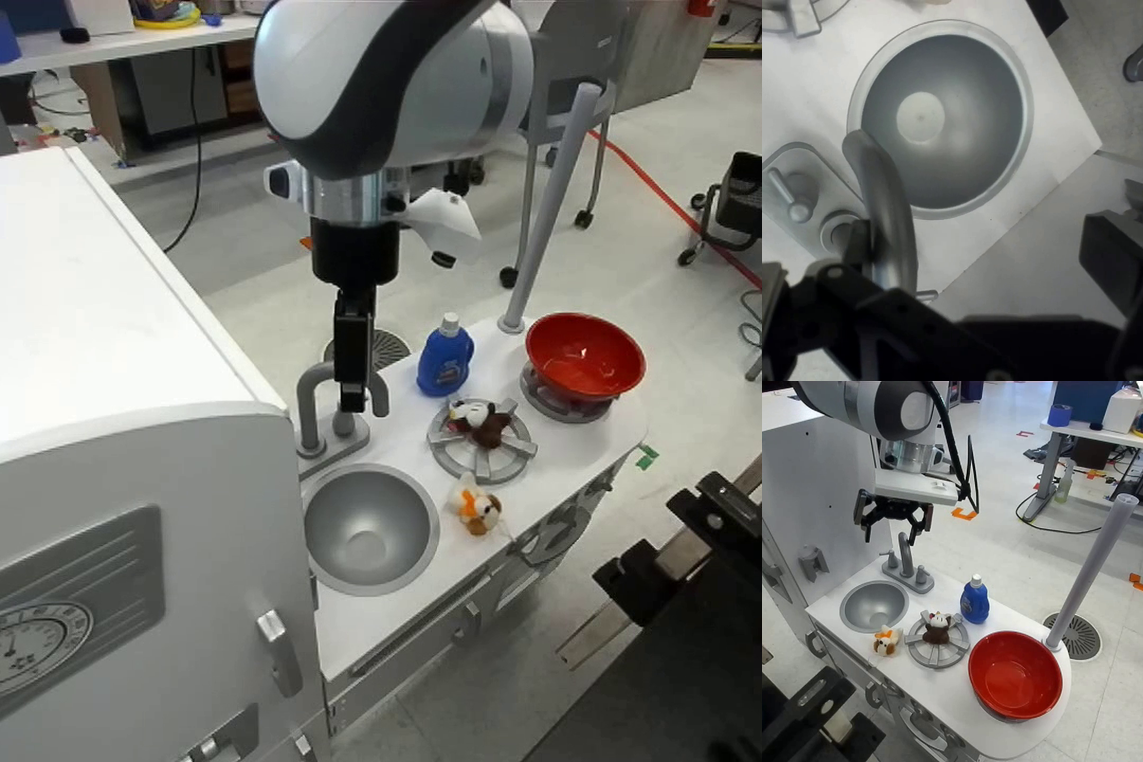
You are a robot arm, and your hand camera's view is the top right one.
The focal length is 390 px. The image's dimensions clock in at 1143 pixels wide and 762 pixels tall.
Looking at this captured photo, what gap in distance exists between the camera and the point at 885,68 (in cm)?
28.8

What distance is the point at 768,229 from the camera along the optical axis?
0.961 ft

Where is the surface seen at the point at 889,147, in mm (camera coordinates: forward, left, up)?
(315, 52, 35)

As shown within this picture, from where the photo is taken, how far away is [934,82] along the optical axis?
32.4 centimetres

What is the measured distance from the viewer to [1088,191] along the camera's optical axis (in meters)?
0.353

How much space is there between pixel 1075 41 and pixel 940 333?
3.029 ft

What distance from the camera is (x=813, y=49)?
0.886 ft

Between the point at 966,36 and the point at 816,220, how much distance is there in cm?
18.5

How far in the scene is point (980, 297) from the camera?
33.2 cm

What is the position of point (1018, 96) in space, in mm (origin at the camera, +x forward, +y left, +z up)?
(342, -56, 81)

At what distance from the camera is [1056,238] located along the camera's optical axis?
0.333m

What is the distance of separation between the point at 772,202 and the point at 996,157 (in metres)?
0.191

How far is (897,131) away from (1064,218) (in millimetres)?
161

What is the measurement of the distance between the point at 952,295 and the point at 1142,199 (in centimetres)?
17.2

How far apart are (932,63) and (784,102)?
12.0cm

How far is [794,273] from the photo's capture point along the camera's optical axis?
0.311 meters

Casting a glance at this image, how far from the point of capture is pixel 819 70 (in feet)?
0.903

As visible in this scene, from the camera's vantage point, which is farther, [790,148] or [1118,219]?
[1118,219]

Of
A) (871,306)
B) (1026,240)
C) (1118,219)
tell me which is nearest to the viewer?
(871,306)

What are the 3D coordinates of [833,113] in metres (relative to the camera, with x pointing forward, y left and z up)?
(0.288, 0.090, 0.059)

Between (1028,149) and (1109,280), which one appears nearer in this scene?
(1109,280)

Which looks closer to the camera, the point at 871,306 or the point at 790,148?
the point at 871,306

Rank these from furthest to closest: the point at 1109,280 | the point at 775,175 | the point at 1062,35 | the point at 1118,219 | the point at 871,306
the point at 1062,35 > the point at 1118,219 > the point at 775,175 > the point at 1109,280 > the point at 871,306
